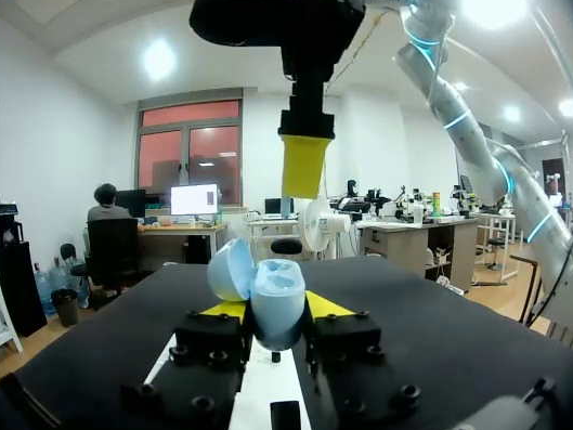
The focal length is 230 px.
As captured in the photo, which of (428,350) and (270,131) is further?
(270,131)

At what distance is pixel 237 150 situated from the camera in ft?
9.390

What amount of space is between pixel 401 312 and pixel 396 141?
2.898m

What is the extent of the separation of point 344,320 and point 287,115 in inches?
3.77

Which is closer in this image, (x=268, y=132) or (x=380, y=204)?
(x=380, y=204)

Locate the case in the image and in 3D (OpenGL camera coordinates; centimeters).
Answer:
[277, 294], at (-0.4, -3.6, -9.9)

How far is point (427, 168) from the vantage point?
2756mm

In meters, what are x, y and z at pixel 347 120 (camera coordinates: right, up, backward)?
(0.802, 1.221, -2.725)

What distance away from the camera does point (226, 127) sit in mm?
2858

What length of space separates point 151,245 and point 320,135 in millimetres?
2879

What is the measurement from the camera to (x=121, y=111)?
2427 millimetres

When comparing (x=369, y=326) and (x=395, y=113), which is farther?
(x=395, y=113)

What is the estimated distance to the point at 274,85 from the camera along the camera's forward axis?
2647mm

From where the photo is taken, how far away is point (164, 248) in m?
2.428

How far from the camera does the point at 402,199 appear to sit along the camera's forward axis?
7.711 ft

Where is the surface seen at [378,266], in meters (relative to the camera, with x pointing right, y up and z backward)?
(0.252, -0.143, -0.578)

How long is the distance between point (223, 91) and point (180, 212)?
5.740 feet

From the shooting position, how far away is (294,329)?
0.101 metres
